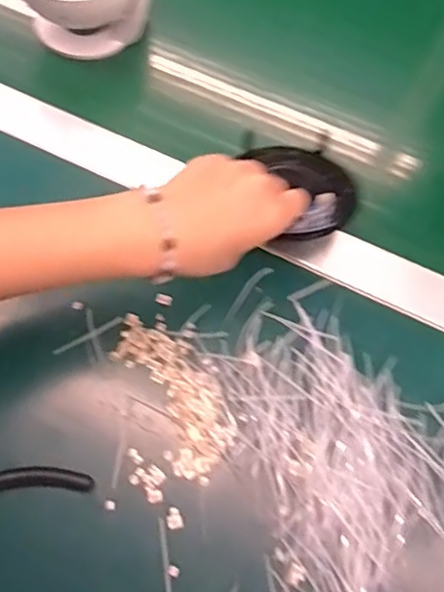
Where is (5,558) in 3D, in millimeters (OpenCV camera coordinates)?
(-129, 154, 350)

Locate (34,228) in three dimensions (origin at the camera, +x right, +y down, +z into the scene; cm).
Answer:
(-10.1, -3.6, 30.0)

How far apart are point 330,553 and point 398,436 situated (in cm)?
8.3

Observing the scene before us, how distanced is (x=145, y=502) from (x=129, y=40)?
1.239 ft

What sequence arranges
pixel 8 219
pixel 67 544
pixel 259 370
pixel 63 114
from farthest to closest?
pixel 63 114 → pixel 259 370 → pixel 67 544 → pixel 8 219

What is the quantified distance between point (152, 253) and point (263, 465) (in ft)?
0.523

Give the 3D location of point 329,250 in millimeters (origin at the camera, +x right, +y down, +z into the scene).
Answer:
(84, -38, 469)

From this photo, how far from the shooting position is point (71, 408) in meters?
0.380

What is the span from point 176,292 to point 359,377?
13.7 cm

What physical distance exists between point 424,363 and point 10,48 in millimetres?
491

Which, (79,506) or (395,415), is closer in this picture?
(79,506)

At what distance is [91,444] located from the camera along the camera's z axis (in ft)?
1.228

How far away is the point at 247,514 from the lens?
1.222 feet

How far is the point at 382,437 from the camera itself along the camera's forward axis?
1.297 feet

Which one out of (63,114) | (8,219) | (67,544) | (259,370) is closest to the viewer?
(8,219)

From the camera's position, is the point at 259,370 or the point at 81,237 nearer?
the point at 81,237

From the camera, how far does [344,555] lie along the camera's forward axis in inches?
14.56

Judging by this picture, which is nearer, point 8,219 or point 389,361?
point 8,219

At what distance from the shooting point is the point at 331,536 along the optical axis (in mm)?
372

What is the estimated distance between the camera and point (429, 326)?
432 mm

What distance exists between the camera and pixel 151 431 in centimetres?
38.3

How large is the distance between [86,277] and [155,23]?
48.1cm

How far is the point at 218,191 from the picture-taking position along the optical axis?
32.0 cm
